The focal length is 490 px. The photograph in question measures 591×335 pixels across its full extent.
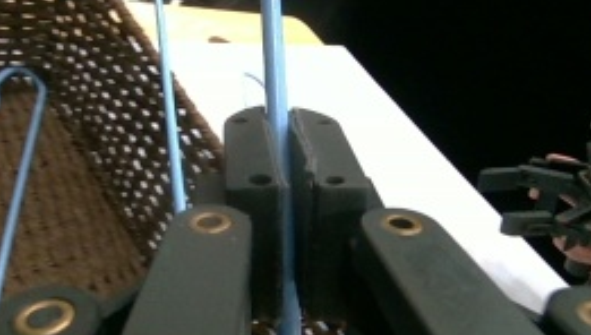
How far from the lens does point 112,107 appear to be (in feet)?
1.068

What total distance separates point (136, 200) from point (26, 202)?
0.071 metres

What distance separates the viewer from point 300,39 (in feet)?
2.656

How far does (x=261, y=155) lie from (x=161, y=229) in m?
0.232

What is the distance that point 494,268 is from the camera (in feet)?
1.980

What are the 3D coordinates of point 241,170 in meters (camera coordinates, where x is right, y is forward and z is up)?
(-0.010, 0.093, -0.001)

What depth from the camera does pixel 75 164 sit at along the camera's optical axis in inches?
13.81

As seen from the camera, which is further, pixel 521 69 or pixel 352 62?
pixel 521 69

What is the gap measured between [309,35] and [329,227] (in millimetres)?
795

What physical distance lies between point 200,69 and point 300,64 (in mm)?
190

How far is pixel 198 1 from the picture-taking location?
221.9 centimetres

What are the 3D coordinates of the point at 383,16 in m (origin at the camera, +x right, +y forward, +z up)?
(0.249, 1.470, 0.431)

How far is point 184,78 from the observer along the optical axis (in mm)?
512

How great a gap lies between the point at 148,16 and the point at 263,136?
549 mm

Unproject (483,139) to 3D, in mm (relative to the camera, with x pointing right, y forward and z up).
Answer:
(475, 1308, 70)

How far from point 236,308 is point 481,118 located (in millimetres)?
1342

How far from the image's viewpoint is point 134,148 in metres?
0.317

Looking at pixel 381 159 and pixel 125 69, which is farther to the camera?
pixel 381 159

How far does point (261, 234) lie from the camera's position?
0.089 meters

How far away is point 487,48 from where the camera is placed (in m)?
1.283

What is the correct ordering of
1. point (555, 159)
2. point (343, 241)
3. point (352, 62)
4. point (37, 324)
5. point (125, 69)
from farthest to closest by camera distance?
point (352, 62) > point (555, 159) > point (125, 69) > point (343, 241) > point (37, 324)

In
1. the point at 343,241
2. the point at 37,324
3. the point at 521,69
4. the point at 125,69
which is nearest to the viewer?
the point at 37,324

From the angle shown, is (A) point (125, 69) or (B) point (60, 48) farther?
(B) point (60, 48)
